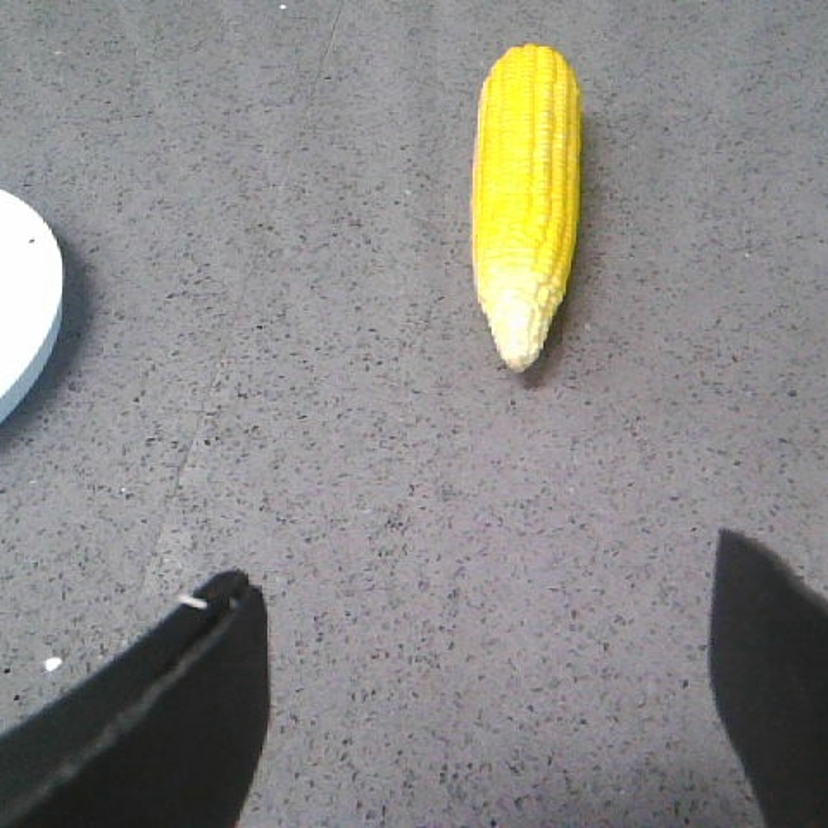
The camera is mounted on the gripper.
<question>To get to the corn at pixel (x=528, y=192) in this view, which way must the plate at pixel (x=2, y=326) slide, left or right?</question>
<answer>right</answer>
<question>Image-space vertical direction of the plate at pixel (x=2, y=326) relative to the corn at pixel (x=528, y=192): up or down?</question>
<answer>down</answer>
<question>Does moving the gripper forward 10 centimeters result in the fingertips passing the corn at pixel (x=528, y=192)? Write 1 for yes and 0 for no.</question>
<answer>0</answer>
